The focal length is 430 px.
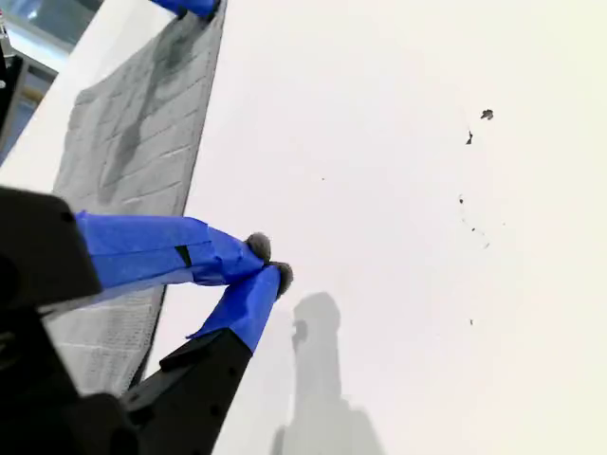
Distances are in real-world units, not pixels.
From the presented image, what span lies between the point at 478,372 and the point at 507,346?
0.39 inches

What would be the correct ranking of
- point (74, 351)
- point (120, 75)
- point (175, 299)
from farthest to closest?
point (120, 75)
point (74, 351)
point (175, 299)

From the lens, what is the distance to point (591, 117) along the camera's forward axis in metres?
0.109

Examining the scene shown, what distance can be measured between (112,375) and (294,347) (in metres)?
0.153

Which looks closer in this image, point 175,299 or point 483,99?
point 483,99

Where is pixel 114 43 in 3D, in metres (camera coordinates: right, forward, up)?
(-0.232, 0.519, 0.222)

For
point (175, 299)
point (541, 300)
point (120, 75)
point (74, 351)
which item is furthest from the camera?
point (120, 75)

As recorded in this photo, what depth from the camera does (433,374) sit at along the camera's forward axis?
11.8cm

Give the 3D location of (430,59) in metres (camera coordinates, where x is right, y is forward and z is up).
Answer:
(0.043, 0.152, 0.059)

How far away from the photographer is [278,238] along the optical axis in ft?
0.599

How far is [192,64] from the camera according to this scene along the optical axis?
31.0 centimetres

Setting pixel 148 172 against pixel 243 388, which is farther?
pixel 148 172

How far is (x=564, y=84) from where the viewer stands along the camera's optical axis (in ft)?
0.380

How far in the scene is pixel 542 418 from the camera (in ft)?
0.320

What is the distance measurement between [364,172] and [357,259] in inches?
1.29

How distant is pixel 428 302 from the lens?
0.125m

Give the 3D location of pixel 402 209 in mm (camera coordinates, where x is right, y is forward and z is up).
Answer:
(32, 142, 6)

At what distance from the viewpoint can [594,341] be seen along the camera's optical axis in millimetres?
95

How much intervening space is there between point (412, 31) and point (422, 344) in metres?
0.115

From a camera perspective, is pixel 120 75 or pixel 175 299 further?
pixel 120 75

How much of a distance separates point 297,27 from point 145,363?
0.197 meters

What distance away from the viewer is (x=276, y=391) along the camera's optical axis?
0.518 ft

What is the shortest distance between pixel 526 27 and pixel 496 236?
65mm
